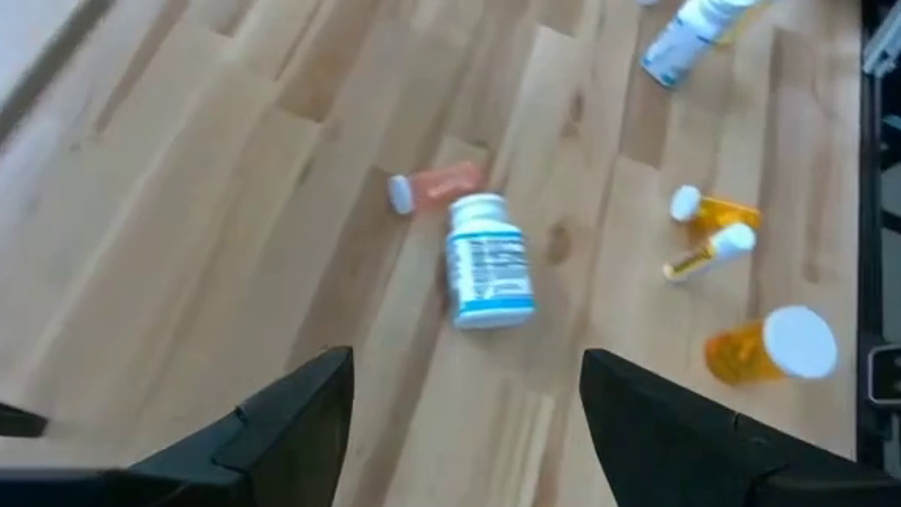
The arm must reach the white-capped medicine bottle at (484, 242), starting from the white cap at (800, 345); which direction across the image is that, left or right?
A: right
B: left
B: left
If something struck the small white-capped bottle at (731, 242) on its right as seen in the photo, would the small white-capped bottle at (731, 242) move toward the edge or the middle of the frame?
A: the edge
B: the middle
B: the middle
Is the list [the white cap at (800, 345), the white-capped medicine bottle at (484, 242)] already sorted by image x from smallest to largest, with x growing rightward?
A: yes
B: no
B: no
